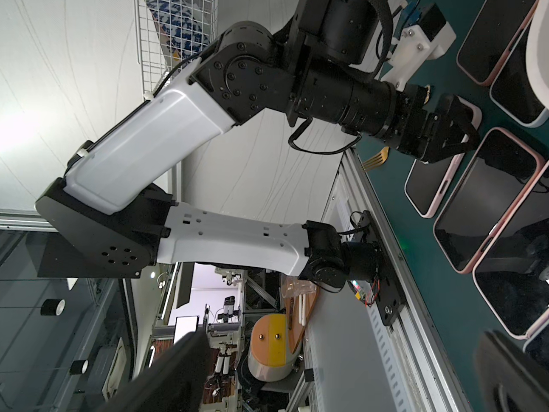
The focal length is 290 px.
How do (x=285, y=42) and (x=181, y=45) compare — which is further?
(x=181, y=45)

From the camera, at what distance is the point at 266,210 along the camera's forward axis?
821 mm

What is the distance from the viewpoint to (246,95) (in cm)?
25.0

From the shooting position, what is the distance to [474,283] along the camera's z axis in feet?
0.922

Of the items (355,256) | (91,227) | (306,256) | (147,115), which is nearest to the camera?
(147,115)

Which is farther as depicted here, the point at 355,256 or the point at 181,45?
the point at 355,256

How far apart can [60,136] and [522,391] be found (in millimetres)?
799

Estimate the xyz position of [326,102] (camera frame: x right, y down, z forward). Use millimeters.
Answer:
(49, -88, 252)

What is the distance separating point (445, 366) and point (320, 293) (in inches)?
18.93

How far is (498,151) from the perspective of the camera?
0.259m

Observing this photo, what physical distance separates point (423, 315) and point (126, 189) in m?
0.386

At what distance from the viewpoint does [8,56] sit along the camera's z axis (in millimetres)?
585

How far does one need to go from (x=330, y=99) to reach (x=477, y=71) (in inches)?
8.05

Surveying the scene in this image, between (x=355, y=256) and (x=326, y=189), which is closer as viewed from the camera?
(x=355, y=256)

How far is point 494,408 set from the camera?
3.01 inches

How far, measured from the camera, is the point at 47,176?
28.93 inches

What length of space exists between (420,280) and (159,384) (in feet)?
1.236

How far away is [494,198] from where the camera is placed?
26.1 centimetres

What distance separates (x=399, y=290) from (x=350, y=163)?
12.73 inches

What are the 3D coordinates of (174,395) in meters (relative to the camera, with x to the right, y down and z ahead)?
(-0.028, 0.051, 0.094)

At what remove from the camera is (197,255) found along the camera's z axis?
395mm

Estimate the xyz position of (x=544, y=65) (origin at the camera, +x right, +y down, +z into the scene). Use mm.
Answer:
(178, -87, 153)

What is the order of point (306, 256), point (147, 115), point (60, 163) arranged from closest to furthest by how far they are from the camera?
point (147, 115) → point (306, 256) → point (60, 163)
